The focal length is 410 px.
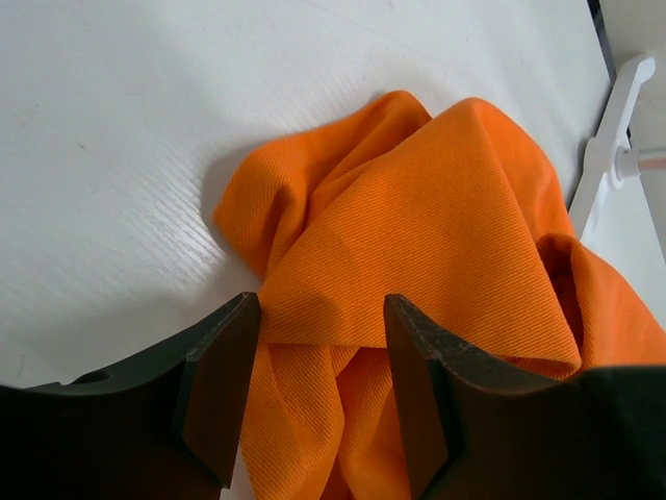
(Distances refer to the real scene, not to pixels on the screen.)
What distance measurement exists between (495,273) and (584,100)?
15.07 inches

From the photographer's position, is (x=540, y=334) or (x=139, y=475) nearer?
(x=139, y=475)

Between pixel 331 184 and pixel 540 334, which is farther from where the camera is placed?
pixel 331 184

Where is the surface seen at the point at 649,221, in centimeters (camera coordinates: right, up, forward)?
(47.1, 5.2, 60.5)

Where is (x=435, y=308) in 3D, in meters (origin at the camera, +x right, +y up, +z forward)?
(0.039, -0.021, 0.161)

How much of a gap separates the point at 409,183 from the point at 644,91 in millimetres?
544

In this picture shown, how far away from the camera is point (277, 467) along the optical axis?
0.448 feet

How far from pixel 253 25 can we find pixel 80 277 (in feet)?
0.427

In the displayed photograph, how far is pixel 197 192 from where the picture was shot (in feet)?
0.548

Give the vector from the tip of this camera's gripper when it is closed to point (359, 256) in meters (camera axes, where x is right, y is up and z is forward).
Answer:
(0.015, 0.016, 0.007)

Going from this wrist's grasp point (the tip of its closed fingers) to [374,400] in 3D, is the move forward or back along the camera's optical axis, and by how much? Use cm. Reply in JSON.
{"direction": "forward", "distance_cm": 2.6}

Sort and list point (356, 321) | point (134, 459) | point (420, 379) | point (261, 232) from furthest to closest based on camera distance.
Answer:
point (261, 232), point (356, 321), point (420, 379), point (134, 459)

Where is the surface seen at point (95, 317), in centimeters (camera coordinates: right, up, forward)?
(-8.6, -2.2, 14.3)

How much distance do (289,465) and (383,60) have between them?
0.214m

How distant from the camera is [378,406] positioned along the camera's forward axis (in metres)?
0.177

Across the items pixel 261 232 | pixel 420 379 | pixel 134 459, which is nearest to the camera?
pixel 134 459

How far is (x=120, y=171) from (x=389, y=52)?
0.169 meters

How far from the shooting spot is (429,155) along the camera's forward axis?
182 millimetres

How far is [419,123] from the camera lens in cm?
22.6

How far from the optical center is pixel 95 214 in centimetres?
14.3

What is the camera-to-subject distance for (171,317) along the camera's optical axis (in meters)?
0.160

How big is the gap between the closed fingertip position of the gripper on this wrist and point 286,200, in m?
0.045

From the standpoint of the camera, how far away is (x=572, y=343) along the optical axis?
0.526ft

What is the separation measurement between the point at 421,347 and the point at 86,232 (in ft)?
0.399

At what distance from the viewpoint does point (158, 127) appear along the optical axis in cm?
15.7

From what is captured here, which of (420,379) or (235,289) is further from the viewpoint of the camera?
(235,289)

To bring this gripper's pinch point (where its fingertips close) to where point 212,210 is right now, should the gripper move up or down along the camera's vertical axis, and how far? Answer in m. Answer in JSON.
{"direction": "up", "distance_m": 0.035}
